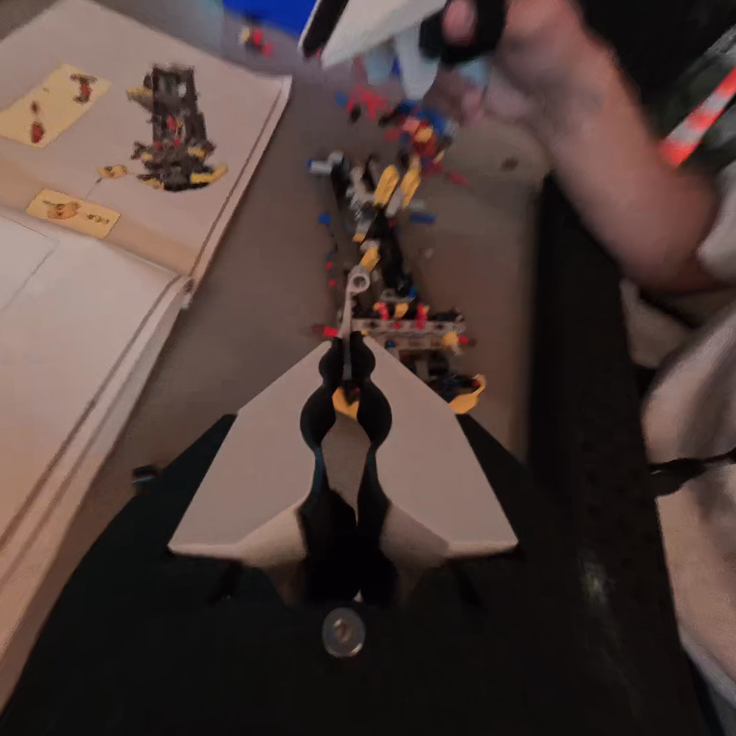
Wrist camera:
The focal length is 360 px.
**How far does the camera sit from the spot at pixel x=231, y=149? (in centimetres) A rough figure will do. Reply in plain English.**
The distance between the lens and the spot at pixel x=231, y=149 is 29 cm.

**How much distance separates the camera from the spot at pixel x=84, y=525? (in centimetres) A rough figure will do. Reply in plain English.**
From where the picture was taken, the spot at pixel x=84, y=525 is about 14 cm away.

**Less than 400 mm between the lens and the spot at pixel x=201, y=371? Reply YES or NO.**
YES.

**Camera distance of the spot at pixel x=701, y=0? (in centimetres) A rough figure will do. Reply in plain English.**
Relative to the camera, the spot at pixel x=701, y=0 sits at a depth of 90 cm.

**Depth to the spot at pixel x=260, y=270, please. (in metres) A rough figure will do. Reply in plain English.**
The spot at pixel x=260, y=270 sits 0.24 m from the camera.

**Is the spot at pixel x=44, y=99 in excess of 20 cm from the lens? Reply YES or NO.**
YES.

